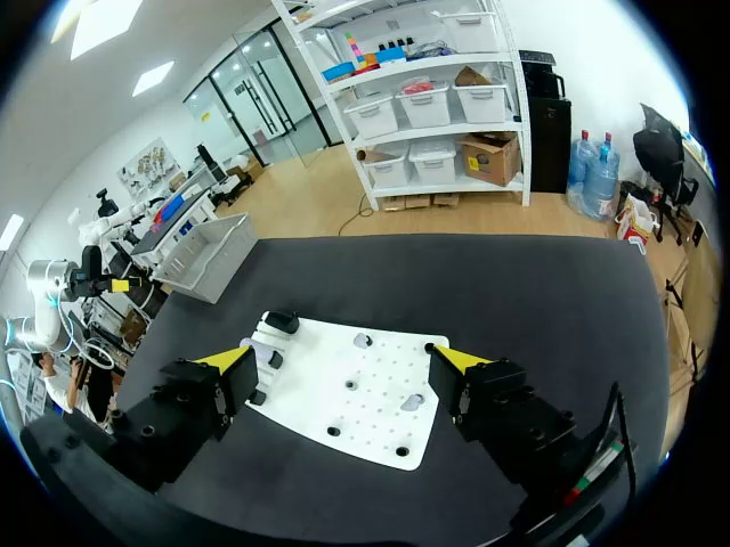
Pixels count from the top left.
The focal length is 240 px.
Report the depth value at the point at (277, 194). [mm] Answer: Somewhere near 2858 millimetres.
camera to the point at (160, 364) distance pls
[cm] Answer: That's 42.4 centimetres.
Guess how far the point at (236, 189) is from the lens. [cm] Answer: It's roughly 356.6 centimetres from the lens.
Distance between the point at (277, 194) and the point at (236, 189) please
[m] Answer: 1.262 metres or so.
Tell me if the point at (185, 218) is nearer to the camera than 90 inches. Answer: Yes
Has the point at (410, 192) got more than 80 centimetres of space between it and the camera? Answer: Yes
